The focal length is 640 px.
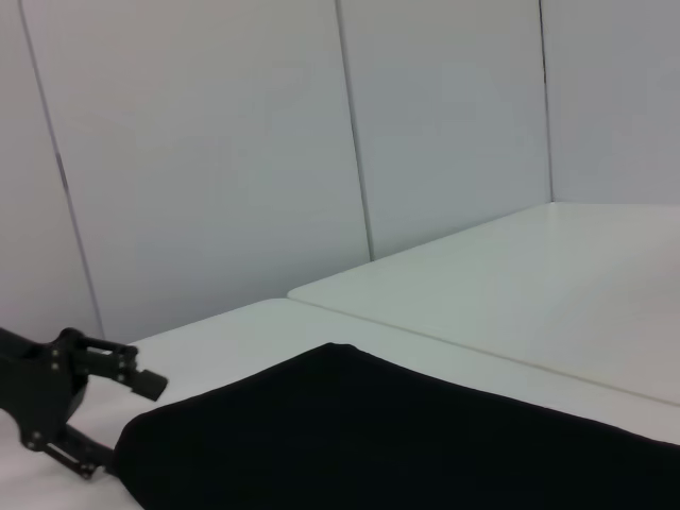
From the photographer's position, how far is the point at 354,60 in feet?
3.09

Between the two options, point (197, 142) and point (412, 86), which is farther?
point (412, 86)

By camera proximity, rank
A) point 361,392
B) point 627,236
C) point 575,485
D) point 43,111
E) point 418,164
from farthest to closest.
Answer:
point 418,164 → point 627,236 → point 43,111 → point 361,392 → point 575,485

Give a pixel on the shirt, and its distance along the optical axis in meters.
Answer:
(404, 446), 0.438 meters

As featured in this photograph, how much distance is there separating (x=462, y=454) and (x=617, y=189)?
79.4 centimetres

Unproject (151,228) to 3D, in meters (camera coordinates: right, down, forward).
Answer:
(-0.252, -0.035, 0.836)

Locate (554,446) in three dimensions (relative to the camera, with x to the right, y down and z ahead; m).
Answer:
(0.132, 0.121, 0.412)

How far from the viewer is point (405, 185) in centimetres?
102.2

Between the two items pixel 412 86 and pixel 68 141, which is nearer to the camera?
pixel 68 141

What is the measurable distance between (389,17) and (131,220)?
1.565 feet

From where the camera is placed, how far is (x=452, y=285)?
788 mm

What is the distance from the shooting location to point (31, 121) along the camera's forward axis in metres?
0.75

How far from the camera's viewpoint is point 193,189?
856mm

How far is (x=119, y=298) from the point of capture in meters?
0.83

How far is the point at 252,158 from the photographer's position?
888mm

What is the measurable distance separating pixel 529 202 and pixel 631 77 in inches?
10.37

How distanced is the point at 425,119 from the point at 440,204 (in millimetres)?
141

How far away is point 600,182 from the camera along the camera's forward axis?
1.10 meters
